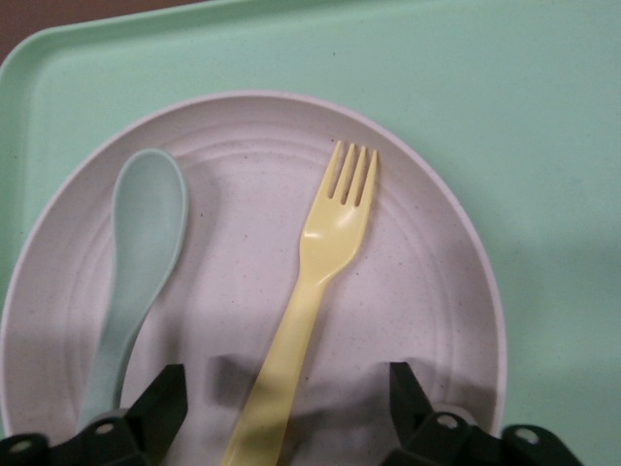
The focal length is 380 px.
Question: Placing a thin print of this photo face down on a lightbox and looking down through the paper, which side would the plate at pixel 417,301 appear on: right or left?
A) right
B) left
Answer: B

Question: If the goal is to get the tray at pixel 501,91 nearer the photo's vertical midline, should I tap its left or right side?
A) left
B) right
Answer: B

Question: Sweeping your eyes across from the right edge, would the tray at pixel 501,91 be seen after or before the midpoint?
A) before
B) after
Answer: A

